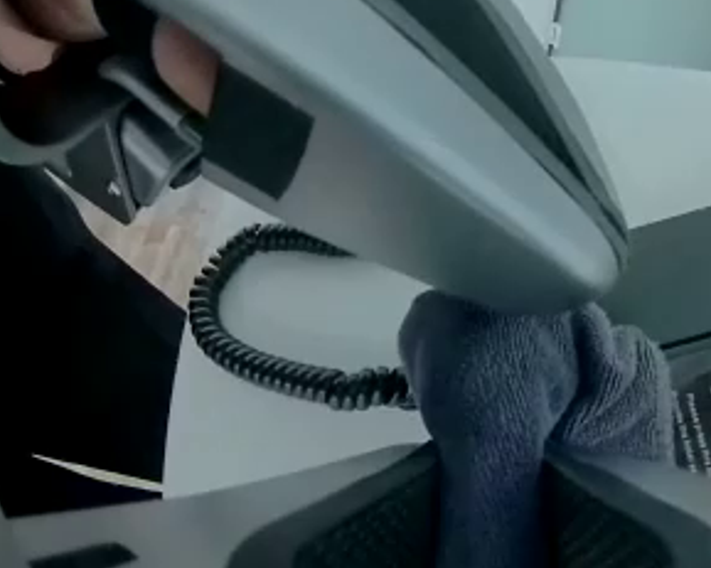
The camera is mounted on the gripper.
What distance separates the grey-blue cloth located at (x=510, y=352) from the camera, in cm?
9.0 cm.
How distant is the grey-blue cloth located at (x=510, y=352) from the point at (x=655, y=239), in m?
0.073 m.
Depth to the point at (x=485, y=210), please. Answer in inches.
2.0 in.
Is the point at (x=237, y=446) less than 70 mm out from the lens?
Nope.
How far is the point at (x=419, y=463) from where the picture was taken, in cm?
9.3 cm.
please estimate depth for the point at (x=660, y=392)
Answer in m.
0.081 m.
